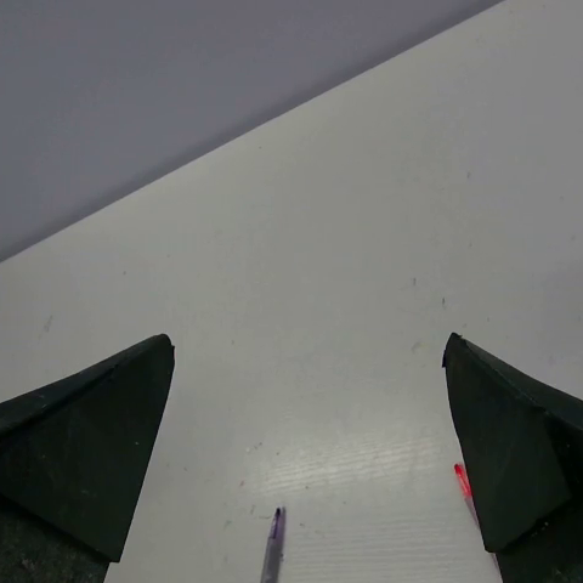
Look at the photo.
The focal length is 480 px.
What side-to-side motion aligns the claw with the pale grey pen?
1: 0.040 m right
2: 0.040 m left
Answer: 2
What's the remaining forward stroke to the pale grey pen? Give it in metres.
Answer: 0.011 m
